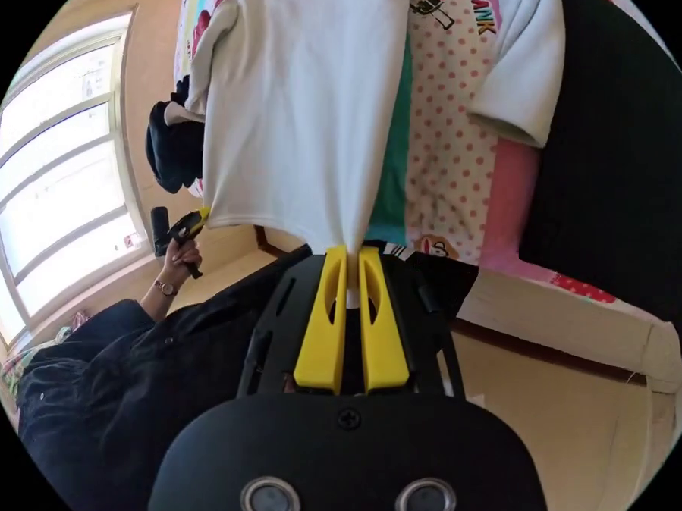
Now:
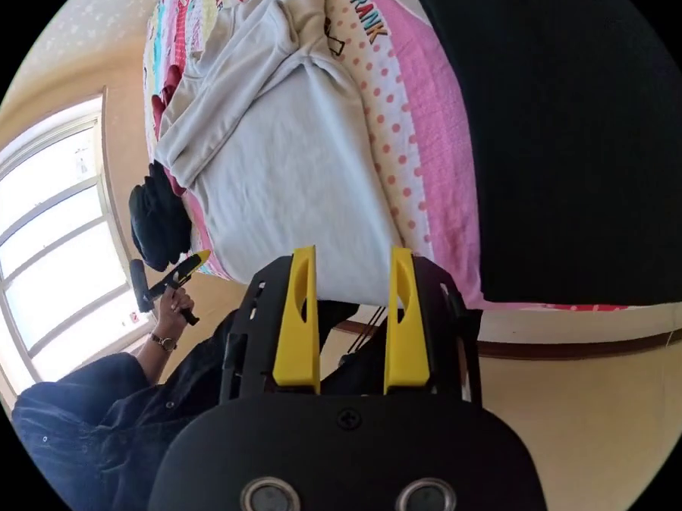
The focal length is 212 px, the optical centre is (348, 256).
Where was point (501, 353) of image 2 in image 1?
[482, 337]
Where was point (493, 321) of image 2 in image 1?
[480, 304]
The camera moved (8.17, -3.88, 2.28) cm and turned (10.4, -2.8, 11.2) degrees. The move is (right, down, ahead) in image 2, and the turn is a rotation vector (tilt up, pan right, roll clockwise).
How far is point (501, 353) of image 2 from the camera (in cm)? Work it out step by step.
Same point in image 1: (482, 337)
Lens distortion: too large to triangulate
Depth by eye ~ 81.0 cm
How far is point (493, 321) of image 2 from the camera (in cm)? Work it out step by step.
Same point in image 1: (480, 304)
Lens distortion: too large to triangulate
Depth by eye ~ 82.9 cm
